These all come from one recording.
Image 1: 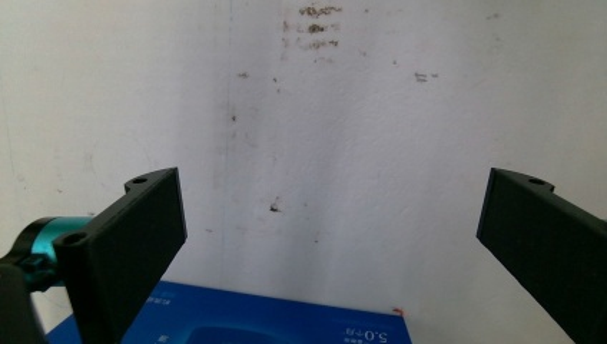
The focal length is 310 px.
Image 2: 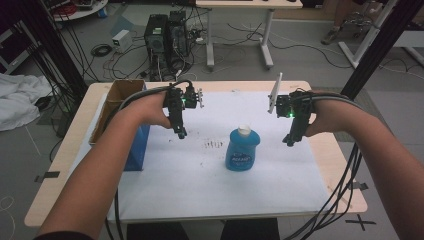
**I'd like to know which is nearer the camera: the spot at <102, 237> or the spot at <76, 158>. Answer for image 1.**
spot at <102, 237>

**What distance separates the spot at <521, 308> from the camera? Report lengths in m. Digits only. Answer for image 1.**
0.251

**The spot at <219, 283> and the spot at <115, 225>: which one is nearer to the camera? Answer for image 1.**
spot at <115, 225>

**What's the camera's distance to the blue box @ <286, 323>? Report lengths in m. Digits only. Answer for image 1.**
0.233

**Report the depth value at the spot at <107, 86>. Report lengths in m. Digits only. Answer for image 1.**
0.232

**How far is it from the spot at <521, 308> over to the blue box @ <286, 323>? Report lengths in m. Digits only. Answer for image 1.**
0.191

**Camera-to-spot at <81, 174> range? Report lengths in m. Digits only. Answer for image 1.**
0.249

